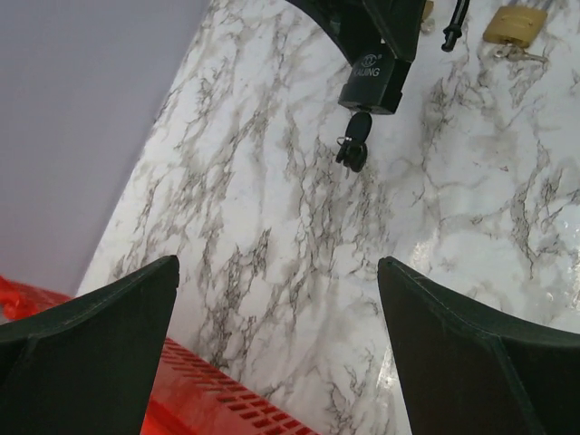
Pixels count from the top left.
The padlock located at (376, 74) vs the surface at (180, 169), which is nearer the lens?
=> the padlock located at (376, 74)
The surface at (523, 280) vs the surface at (188, 259), which is nearer the lens?
=> the surface at (523, 280)
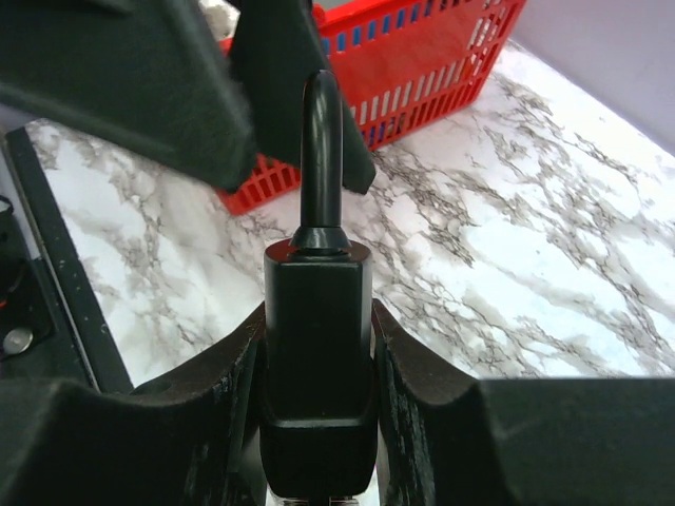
The black padlock located at (317, 349) vs the surface at (627, 286), which is nearer the lens?
=> the black padlock located at (317, 349)
The black shackle located at (319, 148) vs the surface at (482, 207), which is nearer the lens?
=> the black shackle located at (319, 148)
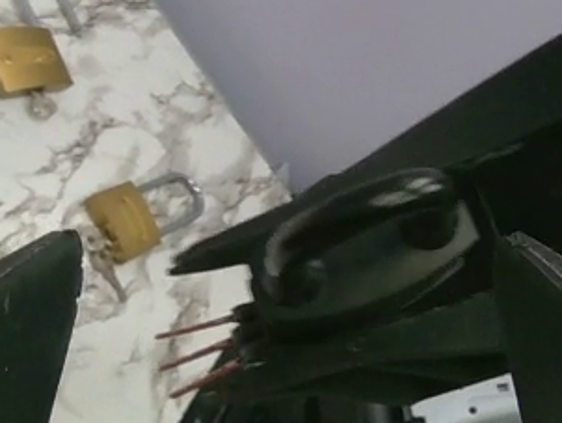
The black padlock located at (358, 241) vs the surface at (105, 45), which is nearer the lens?
=> the black padlock located at (358, 241)
The surface at (93, 69) vs the surface at (289, 261), which is nearer the lens?
=> the surface at (289, 261)
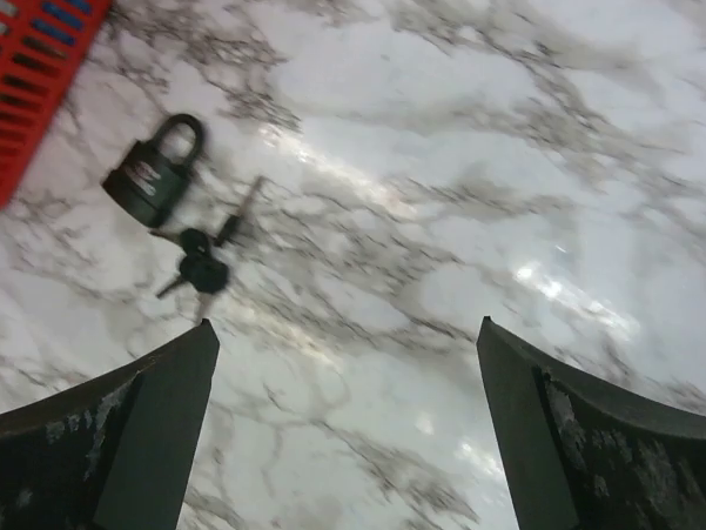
The surface at (550, 126) vs the surface at (281, 442), which is nearer the lens?
=> the surface at (550, 126)
